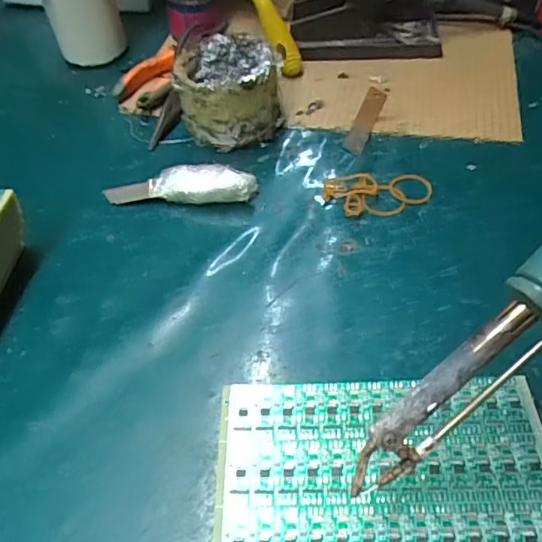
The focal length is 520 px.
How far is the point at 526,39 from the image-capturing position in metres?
0.549

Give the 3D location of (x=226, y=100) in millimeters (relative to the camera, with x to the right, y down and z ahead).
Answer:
(-35, -132, 404)

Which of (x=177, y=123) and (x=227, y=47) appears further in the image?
(x=177, y=123)

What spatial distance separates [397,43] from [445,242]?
9.92 inches

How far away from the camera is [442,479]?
0.253 m

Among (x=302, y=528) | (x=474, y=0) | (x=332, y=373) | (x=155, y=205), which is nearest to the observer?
(x=302, y=528)

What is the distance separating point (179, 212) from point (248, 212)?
54 millimetres

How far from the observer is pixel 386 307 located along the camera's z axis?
32.5cm

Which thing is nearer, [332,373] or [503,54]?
[332,373]

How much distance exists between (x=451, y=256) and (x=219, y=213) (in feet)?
0.555

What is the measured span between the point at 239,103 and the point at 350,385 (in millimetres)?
239

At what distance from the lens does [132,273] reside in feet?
1.184

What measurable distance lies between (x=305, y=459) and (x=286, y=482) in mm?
15

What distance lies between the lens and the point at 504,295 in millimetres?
324

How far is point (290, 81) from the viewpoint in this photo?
488 mm

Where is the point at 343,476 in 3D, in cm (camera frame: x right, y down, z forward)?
(3.6, 10.2, 25.8)

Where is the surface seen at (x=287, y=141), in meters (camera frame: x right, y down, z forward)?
(0.014, -0.109, 0.440)

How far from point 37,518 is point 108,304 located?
0.131 m

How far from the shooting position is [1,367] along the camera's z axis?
318mm

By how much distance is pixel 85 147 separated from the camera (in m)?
0.464

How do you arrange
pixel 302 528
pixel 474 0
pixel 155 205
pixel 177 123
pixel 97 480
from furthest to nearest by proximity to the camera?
pixel 474 0, pixel 177 123, pixel 155 205, pixel 97 480, pixel 302 528

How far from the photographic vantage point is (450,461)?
0.258 m

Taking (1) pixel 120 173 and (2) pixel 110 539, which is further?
(1) pixel 120 173
